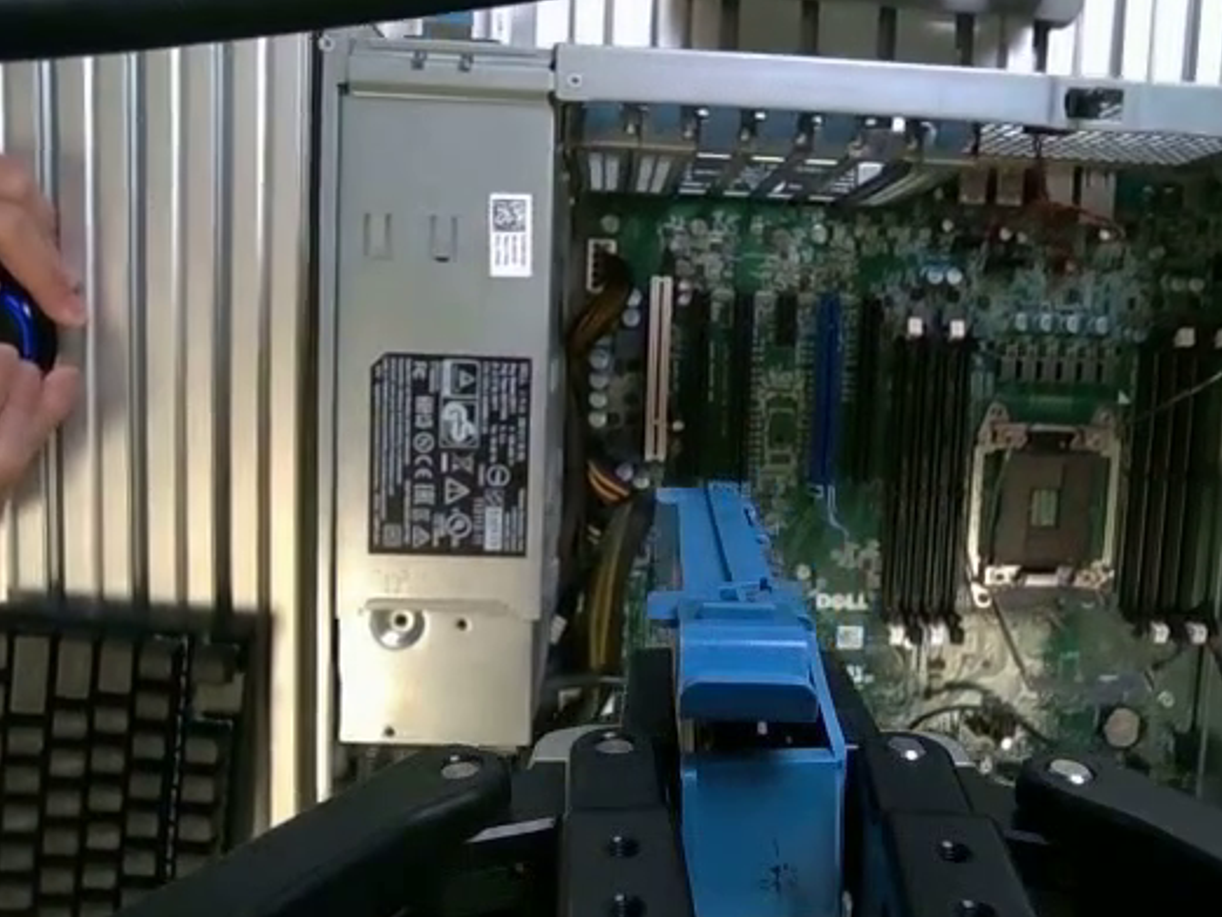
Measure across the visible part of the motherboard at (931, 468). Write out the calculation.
Physical size ~ 31.1 cm
Edge pixels: (605, 456), (1214, 480)
Apparent size = sqrt((1214 - 605)**2 + (480 - 456)**2) = 609 px
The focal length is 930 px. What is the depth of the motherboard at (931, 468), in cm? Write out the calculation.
Distance from the camera = focal length * physical size / apparent size = 930 * 31.1 / 609 = 47.5 cm
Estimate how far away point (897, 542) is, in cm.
45.9
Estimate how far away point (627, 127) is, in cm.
31.9
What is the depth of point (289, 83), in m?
0.440
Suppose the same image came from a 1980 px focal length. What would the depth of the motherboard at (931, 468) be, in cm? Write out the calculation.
Distance from the camera = focal length * physical size / apparent size = 1980 * 31.1 / 609 = 101.1 cm
